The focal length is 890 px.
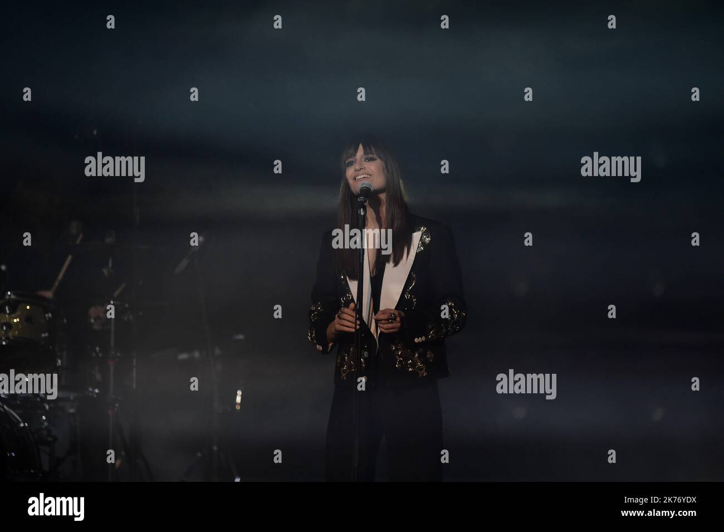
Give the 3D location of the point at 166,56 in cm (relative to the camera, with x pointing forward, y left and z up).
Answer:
(476, 105, 113)

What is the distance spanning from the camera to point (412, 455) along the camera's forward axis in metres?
4.14

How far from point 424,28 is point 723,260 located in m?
2.05

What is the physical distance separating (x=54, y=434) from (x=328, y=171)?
6.64 feet

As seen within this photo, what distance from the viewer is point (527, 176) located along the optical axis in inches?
187

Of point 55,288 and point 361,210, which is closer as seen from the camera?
point 361,210

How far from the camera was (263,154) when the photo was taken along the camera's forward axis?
4.80m

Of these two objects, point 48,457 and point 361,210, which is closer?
point 361,210

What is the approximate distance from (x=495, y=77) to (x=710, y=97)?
3.83 feet

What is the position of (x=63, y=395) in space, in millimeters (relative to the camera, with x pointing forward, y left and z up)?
(4727, 1592, -690)

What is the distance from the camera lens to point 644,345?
4.76 m

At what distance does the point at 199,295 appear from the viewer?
4.77 meters

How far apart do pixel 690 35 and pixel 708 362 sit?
1766 millimetres

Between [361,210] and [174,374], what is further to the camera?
[174,374]

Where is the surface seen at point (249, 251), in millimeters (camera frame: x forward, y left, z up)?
(4777, 608, 78)

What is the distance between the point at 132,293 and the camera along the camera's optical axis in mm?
4762

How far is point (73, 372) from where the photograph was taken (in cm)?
474

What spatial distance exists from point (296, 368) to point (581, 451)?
158 centimetres

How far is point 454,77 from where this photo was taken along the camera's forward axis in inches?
187

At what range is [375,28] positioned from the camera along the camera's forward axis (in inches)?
187

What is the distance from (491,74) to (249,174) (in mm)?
1409
